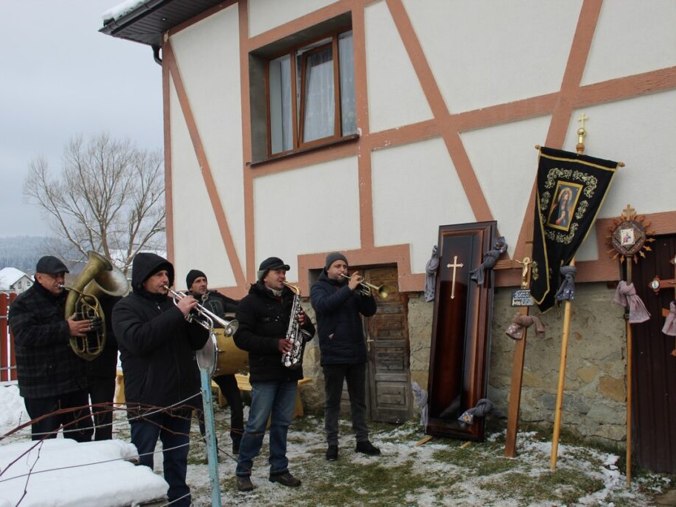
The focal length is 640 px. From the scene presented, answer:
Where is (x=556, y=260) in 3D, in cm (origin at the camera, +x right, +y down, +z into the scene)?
(167, 6, 487)

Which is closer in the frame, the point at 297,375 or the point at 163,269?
the point at 163,269

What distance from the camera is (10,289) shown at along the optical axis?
129ft

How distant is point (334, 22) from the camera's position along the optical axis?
6.80 metres

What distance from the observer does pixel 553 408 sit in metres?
5.11

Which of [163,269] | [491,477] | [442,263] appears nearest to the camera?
[163,269]

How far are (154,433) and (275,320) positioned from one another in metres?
1.35

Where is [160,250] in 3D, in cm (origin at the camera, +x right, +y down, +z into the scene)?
(-864, -14, 3158)

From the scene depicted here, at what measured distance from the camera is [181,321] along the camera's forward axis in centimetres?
354

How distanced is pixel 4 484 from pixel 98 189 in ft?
89.6

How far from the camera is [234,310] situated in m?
6.15

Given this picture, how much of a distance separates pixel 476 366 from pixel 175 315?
281 centimetres

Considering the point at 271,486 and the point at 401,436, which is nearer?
the point at 271,486

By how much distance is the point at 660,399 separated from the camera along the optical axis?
4588mm

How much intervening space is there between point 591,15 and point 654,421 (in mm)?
3088

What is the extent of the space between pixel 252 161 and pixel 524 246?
3530 mm

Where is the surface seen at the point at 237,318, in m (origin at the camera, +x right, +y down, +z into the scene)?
(-0.72, 0.47, 4.66)

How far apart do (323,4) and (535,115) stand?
2795 mm

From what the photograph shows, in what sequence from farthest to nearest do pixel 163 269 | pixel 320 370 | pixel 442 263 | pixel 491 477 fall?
pixel 320 370
pixel 442 263
pixel 491 477
pixel 163 269

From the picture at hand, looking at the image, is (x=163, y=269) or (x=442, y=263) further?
(x=442, y=263)

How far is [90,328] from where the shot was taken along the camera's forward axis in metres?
4.92

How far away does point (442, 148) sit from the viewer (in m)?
5.81

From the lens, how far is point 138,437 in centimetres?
365
